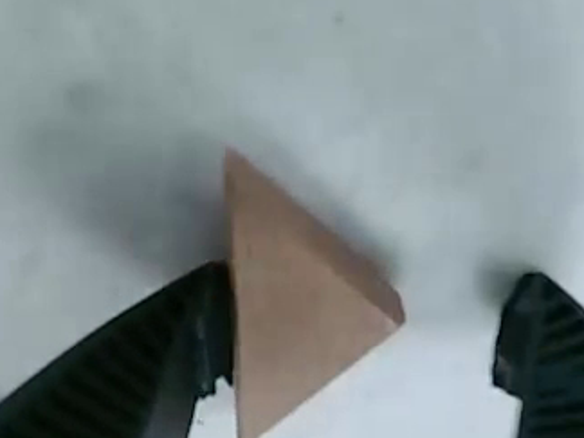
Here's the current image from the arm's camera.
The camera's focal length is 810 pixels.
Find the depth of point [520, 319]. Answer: 11.4 cm
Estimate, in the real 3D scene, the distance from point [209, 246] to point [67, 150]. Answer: 2.6 cm
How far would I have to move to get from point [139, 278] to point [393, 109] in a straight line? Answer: 4.8 cm
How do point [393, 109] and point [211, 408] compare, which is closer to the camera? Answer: Point [393, 109]
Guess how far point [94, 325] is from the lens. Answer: 13.2 cm
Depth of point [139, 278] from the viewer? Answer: 12.8 cm
